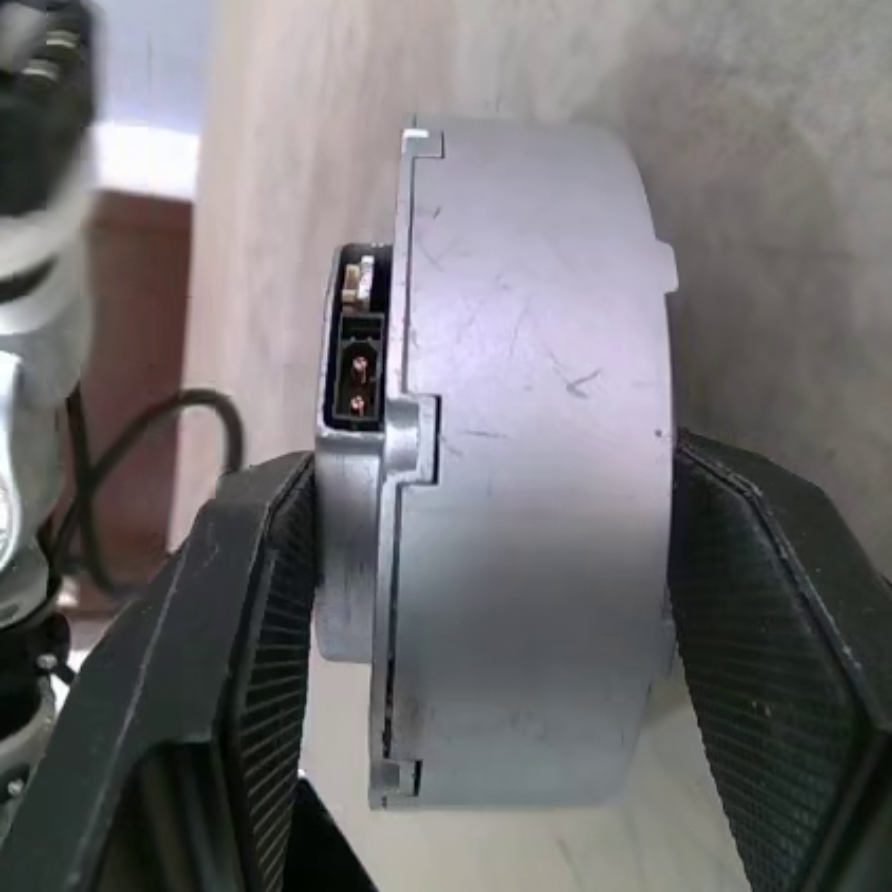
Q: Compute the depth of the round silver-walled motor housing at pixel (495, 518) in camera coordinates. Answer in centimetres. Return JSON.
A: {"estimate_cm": 8.0}
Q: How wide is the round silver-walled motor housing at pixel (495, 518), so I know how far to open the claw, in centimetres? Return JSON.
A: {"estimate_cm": 3.7}
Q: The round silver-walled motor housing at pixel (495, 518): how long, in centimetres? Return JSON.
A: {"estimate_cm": 8.3}
